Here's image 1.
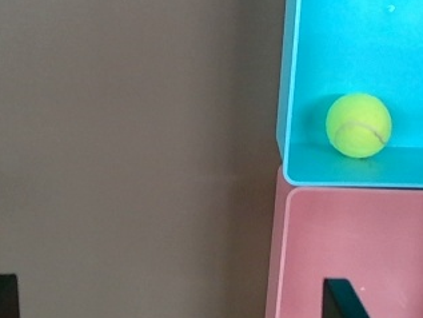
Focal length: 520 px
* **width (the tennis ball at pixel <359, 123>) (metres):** 0.064
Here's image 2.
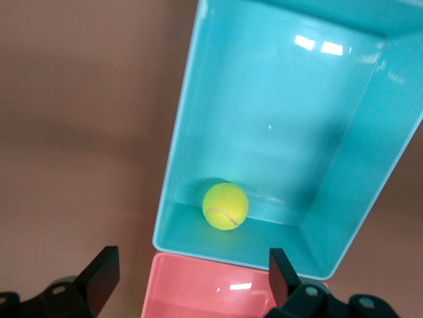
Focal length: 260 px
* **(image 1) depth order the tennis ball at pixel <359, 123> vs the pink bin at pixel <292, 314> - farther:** pink bin
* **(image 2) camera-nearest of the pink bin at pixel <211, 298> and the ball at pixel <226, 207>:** ball
